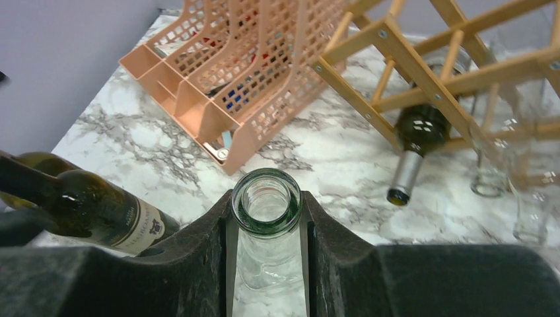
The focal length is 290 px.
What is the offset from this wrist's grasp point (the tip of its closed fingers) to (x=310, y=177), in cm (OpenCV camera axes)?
(5.4, 1.0, 33.5)

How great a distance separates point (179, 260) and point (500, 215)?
48.6 cm

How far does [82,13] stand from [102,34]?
5.8cm

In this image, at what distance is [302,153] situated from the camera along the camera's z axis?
1.664 ft

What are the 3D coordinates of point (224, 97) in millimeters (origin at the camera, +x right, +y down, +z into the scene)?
(-100, -111, 507)

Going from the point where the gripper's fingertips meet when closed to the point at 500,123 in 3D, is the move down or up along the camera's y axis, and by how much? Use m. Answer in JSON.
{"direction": "up", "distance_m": 0.059}

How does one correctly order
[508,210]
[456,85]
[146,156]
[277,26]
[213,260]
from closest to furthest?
[213,260] → [456,85] → [508,210] → [277,26] → [146,156]

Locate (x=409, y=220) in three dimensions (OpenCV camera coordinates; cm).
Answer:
(19.0, 9.0, 42.6)

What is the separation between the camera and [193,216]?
0.485 meters

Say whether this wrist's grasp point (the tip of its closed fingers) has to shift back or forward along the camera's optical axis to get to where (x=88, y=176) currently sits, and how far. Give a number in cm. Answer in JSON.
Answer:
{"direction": "forward", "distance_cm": 16.8}

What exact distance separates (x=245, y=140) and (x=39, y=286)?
449 mm

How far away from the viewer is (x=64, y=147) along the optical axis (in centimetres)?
60.7

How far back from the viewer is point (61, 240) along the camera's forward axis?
50.3cm

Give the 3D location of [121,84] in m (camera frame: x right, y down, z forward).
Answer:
(-0.377, -0.178, 0.670)

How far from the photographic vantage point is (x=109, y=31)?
0.709 metres

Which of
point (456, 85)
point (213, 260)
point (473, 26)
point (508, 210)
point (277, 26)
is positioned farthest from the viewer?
point (277, 26)

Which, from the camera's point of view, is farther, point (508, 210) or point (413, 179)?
point (508, 210)

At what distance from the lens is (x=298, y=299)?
1.315 feet

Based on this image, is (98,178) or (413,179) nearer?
(98,178)

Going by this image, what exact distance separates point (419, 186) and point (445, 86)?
176 millimetres

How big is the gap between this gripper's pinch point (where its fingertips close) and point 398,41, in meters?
0.242

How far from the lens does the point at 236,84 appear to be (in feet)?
1.641

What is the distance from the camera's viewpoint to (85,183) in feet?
1.008

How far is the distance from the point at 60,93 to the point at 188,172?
38.7 cm

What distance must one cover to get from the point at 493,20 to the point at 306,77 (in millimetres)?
265

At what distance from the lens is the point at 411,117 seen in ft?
1.285

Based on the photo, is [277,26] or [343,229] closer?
[343,229]
